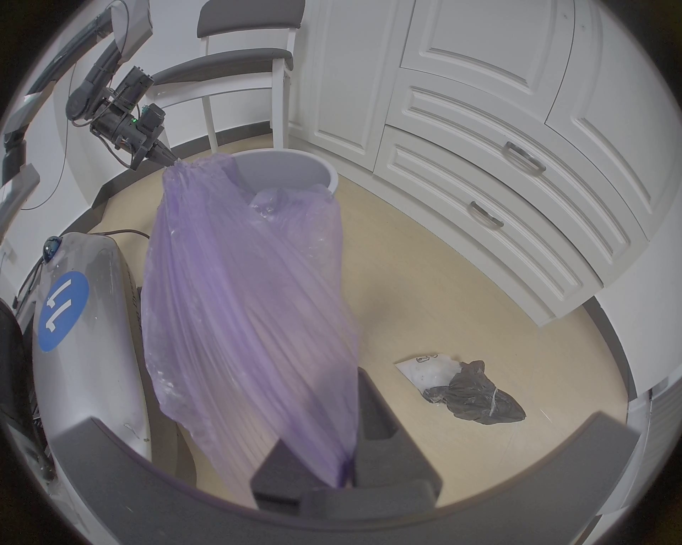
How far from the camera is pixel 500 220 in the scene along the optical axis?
15.30 inches

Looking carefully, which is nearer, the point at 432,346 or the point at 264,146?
the point at 432,346

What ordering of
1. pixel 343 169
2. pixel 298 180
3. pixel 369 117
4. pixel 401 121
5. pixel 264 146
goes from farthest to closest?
pixel 264 146
pixel 343 169
pixel 369 117
pixel 401 121
pixel 298 180

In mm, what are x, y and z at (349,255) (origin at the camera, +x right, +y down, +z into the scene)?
(23, -45, 475)

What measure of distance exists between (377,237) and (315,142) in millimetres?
570

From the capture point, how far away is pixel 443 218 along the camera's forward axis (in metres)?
0.53

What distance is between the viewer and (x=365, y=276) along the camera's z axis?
1.450 feet

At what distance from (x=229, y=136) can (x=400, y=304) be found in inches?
54.00

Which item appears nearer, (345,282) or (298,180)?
(298,180)

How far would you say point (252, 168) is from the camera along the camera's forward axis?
29.2 centimetres

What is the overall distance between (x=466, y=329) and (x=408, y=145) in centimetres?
54.1

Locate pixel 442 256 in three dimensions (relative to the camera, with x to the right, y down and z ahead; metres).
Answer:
(0.317, -0.053, 0.528)

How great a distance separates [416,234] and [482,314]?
12.38 inches

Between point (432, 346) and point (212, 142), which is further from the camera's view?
point (212, 142)

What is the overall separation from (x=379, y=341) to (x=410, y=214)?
464 millimetres

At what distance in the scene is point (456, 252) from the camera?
1.800ft

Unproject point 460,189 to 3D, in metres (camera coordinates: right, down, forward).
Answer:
(0.335, -0.234, 0.433)

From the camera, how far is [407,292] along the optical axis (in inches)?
16.95

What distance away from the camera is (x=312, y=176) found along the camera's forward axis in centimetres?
28.9

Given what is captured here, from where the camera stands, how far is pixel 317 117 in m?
0.64

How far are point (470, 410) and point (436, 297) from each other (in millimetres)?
292

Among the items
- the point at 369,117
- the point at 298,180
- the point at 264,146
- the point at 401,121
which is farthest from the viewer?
the point at 264,146

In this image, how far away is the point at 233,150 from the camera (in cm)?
84.3
